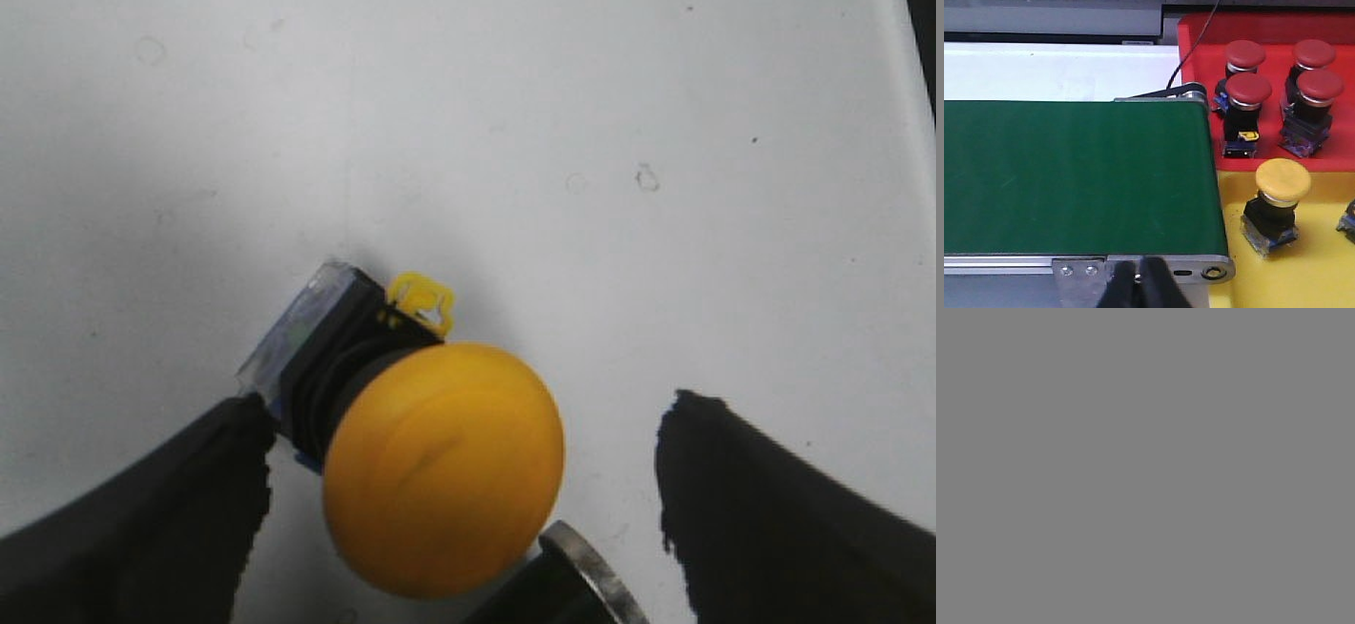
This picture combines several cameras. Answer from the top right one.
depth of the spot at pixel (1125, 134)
36.5 cm
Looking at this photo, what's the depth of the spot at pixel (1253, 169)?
39.4 cm
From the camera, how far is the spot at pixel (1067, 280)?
29.9 cm
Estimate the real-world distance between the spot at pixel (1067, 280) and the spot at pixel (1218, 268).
9.7 cm
